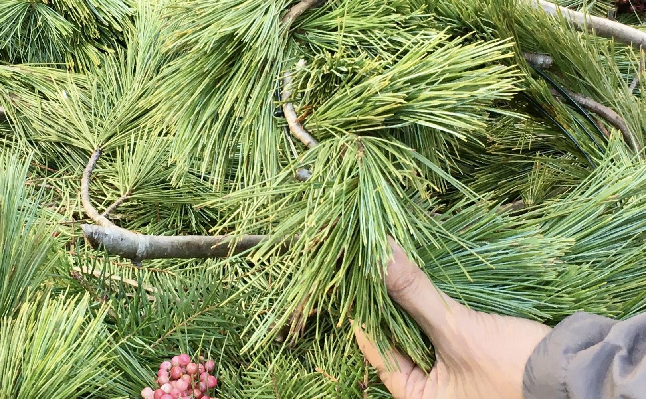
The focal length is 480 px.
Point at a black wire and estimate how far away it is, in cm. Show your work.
Location: (576, 108)
Edges: (532, 66), (605, 153)
Apparent size = √((605 - 532)² + (153 - 66)²) = 114 px
True size ≈ 7.5 cm
Depth = focal length × true size / apparent size = 480 × 7.5 / 114 = 31.6 cm
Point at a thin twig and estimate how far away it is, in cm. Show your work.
Location: (166, 243)
Edges: (88, 241), (263, 241)
Apparent size = 263 - 88 = 175 px
True size ≈ 10.1 cm
Depth = focal length × true size / apparent size = 480 × 10.1 / 175 = 27.7 cm
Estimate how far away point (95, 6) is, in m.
0.428
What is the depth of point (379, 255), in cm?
19.7
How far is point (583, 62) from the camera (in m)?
0.310
